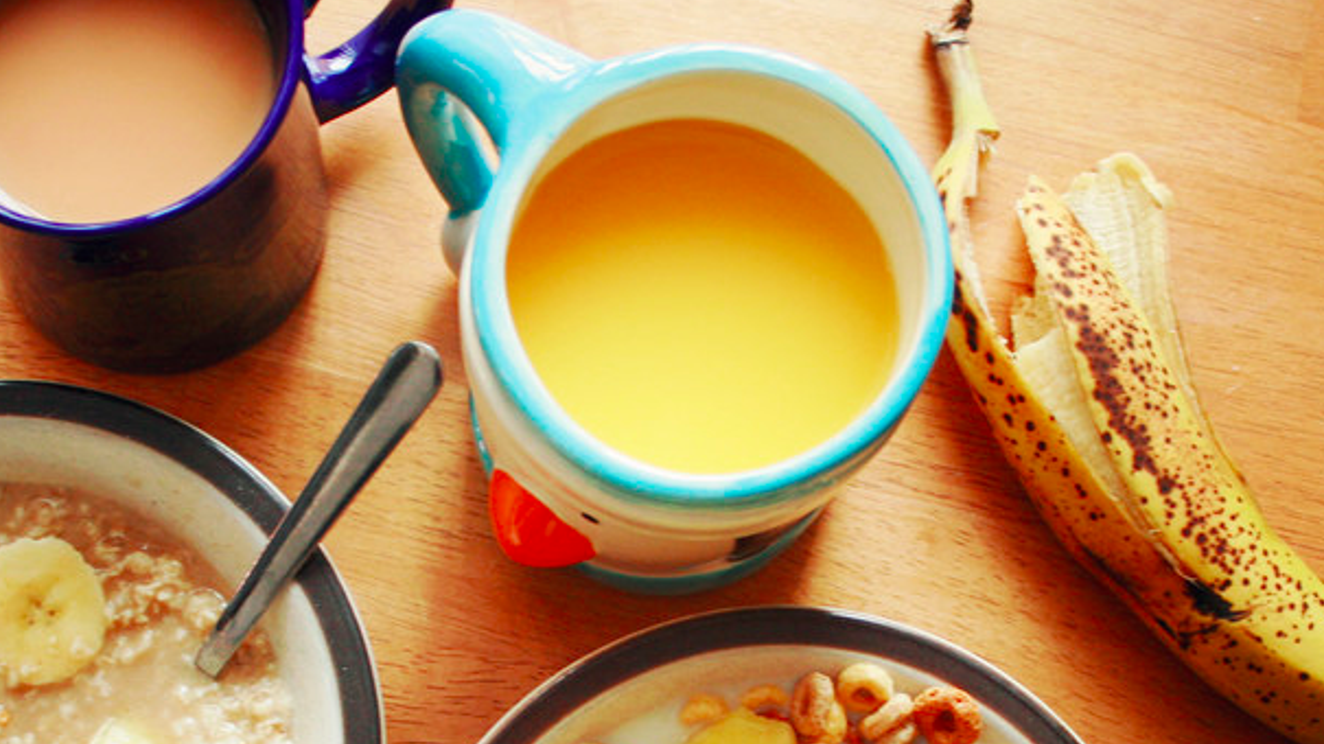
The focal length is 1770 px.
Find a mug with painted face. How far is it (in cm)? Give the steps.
Position in the image: (672, 287)
Endpoints: (506, 20), (793, 539)
Span in the image = √((793 − 506)² + (539 − 20)²) = 593 px
Actual span ≈ 11.0 cm
Depth = focal length × actual span ÷ span in the image = 1770 × 11.0 ÷ 593 = 32.8 cm
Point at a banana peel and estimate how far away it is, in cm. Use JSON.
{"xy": [1158, 454], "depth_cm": 38.8}
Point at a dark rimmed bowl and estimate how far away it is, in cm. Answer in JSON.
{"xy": [644, 729], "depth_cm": 39.4}
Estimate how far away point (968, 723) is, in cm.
38.1
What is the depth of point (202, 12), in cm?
35.3
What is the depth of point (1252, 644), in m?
0.387
